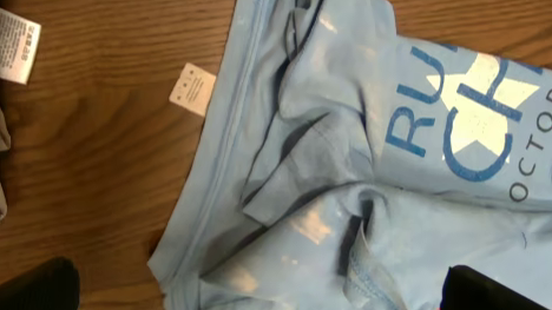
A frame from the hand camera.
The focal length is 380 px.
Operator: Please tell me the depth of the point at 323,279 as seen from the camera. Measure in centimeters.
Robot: Its depth is about 25.2 cm.
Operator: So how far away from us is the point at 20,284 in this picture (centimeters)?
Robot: Looks like 7.5 cm.
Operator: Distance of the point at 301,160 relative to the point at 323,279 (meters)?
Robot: Close to 0.079 m.
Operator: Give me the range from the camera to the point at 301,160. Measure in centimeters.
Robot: Looks like 24.4 cm.
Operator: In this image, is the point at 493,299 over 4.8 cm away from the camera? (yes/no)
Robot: yes
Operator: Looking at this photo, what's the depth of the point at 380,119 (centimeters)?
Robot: I'd estimate 24.1 cm.
